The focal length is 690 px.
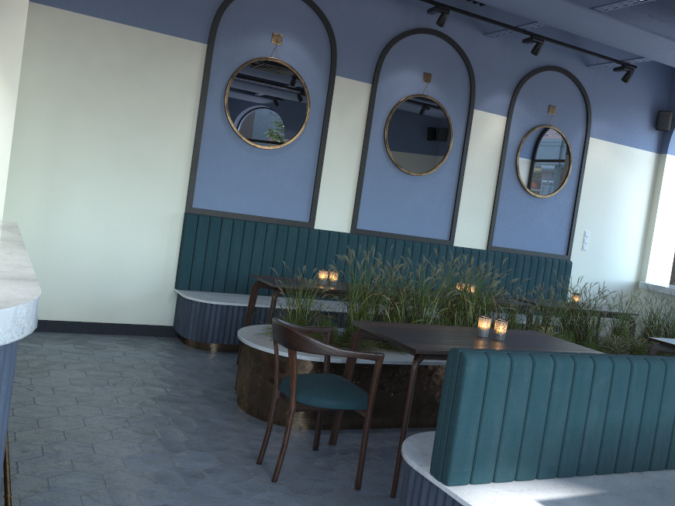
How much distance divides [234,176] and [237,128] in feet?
1.46

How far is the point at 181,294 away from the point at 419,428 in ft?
8.26

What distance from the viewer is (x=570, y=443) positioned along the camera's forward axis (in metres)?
2.79

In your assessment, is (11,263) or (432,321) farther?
(432,321)

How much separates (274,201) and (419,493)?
4.27 metres

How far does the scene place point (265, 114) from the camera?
6.47 m

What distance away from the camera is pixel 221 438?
13.0 feet

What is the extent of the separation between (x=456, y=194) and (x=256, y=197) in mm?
2328

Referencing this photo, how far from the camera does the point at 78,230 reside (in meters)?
5.88

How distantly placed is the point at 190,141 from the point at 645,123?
5.90 m

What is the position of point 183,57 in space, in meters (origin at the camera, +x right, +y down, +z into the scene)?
(-1.37, -1.74, 6.08)

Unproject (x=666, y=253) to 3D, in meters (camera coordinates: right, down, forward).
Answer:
(4.36, 0.00, 9.08)

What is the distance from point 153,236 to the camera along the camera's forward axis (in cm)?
617

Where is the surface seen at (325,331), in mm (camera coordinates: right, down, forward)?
(-66, 447, 3937)

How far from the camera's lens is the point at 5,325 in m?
1.47

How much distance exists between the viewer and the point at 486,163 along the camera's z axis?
771cm

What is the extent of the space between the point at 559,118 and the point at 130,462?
6484 mm

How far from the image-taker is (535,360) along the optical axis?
2.66 meters

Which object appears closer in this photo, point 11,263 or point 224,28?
point 11,263

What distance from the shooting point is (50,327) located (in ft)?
19.2

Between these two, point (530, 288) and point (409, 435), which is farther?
point (530, 288)

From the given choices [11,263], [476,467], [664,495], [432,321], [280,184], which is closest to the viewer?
[11,263]

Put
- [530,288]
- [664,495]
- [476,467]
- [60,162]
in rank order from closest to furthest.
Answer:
1. [476,467]
2. [664,495]
3. [60,162]
4. [530,288]
